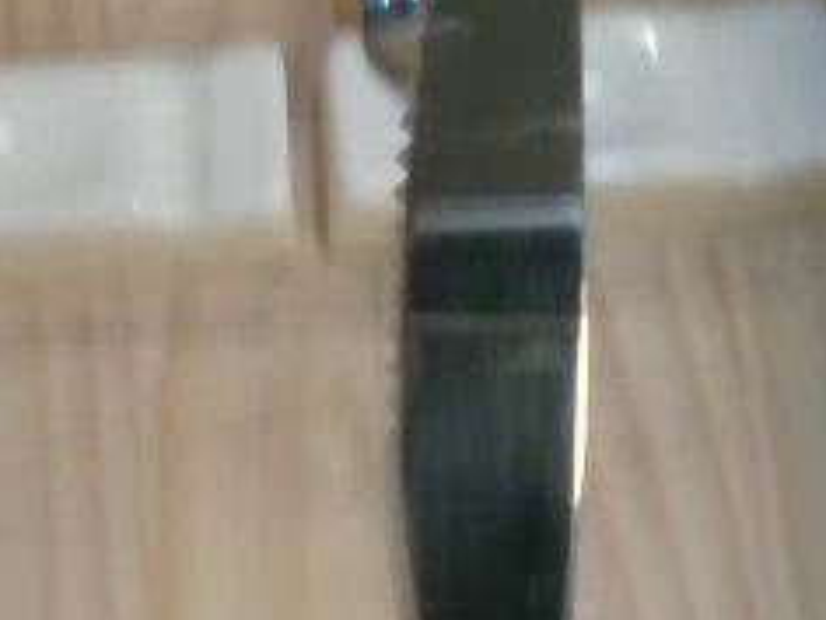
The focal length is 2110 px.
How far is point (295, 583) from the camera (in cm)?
42.8
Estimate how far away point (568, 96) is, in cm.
14.5
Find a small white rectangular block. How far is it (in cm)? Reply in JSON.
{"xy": [54, 166], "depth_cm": 43.8}
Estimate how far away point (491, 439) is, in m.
0.153
